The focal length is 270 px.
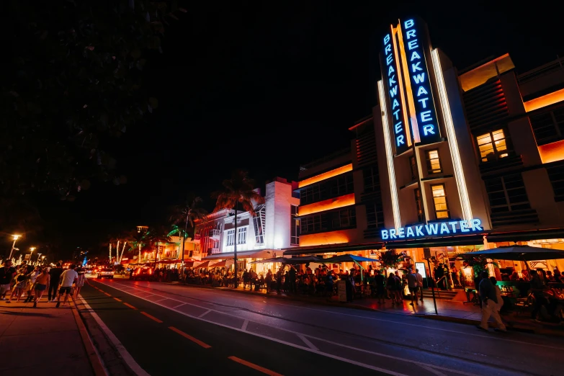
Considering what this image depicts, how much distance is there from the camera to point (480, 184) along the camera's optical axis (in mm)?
18406

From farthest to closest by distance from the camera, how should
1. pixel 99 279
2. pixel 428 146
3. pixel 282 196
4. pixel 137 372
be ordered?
1. pixel 99 279
2. pixel 282 196
3. pixel 428 146
4. pixel 137 372

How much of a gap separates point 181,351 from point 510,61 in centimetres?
2708

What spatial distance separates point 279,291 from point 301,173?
15003mm

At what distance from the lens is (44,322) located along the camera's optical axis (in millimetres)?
8773

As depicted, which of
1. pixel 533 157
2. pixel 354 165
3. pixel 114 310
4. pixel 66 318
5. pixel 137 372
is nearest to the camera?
pixel 137 372

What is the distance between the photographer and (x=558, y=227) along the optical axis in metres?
15.2

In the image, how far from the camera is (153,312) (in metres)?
11.8

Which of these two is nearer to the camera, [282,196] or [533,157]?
[533,157]

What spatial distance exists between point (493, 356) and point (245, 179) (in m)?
30.5

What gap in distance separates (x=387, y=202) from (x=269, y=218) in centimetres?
1611

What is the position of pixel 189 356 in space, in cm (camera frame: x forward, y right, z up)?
(607, -206, -377)

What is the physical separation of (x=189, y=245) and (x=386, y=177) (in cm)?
4071

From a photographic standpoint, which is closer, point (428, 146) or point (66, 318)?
point (66, 318)

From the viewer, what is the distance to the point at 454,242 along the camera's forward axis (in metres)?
17.2

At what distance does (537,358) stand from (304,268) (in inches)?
959

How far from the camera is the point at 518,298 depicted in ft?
42.0

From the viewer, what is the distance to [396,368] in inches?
218

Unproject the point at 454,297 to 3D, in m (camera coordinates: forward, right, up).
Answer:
(17.22, 10.94, -6.93)

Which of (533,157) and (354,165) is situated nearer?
(533,157)

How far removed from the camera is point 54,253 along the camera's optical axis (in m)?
76.6

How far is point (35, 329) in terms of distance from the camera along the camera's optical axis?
25.2ft

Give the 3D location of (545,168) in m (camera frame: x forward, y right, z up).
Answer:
(16.33, 15.88, 1.19)
